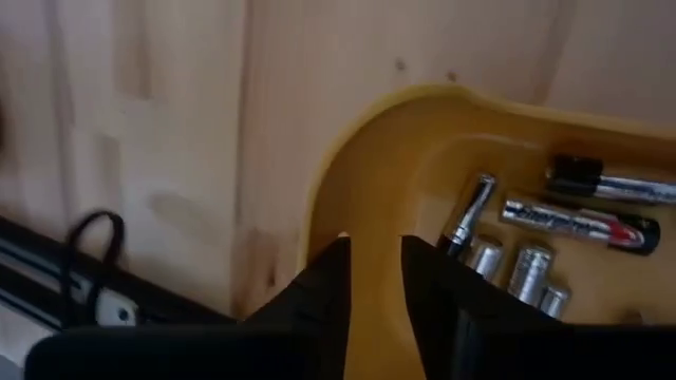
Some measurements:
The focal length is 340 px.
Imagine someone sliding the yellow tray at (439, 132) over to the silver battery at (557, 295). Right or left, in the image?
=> right
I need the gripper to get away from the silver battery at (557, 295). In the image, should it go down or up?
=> up
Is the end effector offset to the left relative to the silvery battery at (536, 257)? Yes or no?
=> yes
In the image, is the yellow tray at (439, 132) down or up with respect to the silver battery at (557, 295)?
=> up
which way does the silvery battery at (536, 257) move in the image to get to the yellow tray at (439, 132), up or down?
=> up
